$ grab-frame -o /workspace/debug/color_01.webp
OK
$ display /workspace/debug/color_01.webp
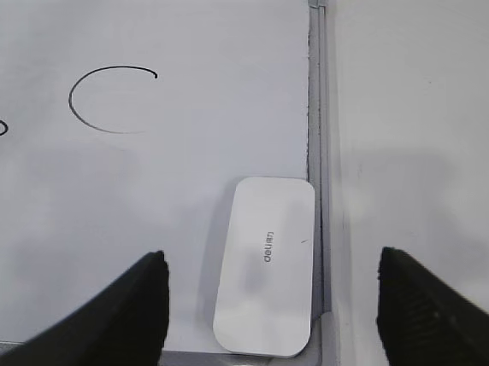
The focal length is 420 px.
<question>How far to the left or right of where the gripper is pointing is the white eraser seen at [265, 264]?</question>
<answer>Left by 0.2 cm.</answer>
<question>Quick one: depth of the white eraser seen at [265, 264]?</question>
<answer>28.0 cm.</answer>
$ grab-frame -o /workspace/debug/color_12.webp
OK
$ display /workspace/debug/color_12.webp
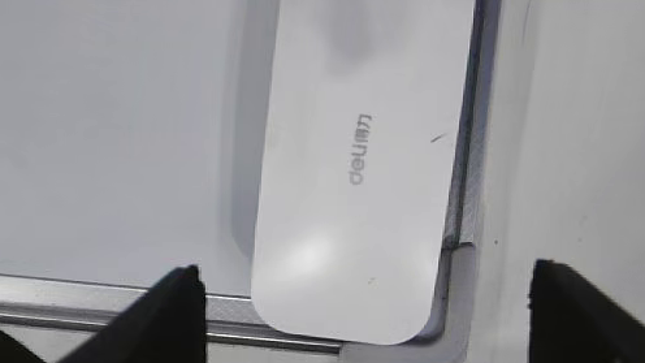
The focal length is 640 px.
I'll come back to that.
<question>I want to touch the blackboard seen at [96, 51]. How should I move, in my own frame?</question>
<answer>Left by 9.6 cm, up by 1.6 cm, forward by 13.6 cm.</answer>
